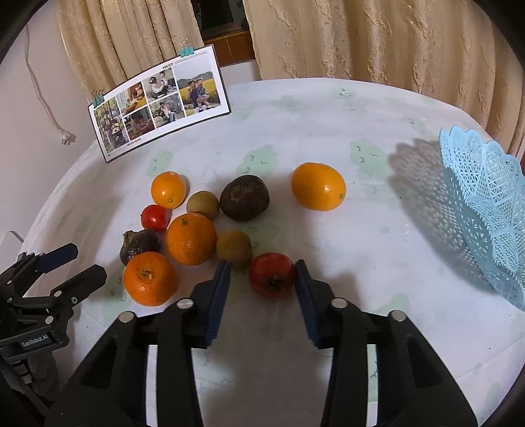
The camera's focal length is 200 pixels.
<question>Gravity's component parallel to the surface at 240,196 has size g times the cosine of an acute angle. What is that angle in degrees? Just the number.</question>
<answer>75</answer>
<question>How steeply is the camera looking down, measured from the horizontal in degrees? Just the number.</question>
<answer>49</answer>
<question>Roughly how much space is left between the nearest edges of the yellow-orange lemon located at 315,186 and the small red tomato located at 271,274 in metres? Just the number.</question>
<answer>0.049</answer>
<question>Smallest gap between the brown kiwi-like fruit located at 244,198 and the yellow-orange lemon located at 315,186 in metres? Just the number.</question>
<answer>0.019</answer>
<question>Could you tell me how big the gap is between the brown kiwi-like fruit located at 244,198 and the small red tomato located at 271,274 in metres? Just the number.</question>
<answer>0.042</answer>
